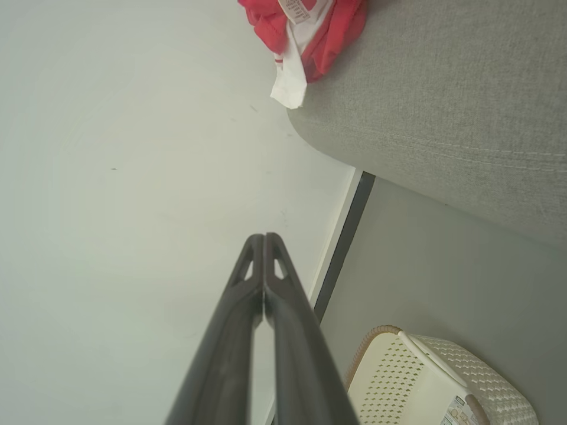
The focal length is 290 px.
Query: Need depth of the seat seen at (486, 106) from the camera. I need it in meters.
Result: 0.164 m
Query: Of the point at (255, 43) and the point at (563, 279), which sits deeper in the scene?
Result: The point at (255, 43)
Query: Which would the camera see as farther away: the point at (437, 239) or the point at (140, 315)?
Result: The point at (140, 315)
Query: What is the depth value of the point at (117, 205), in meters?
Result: 0.558 m
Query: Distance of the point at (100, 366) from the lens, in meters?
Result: 0.644 m
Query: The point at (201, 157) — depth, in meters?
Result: 0.582 m
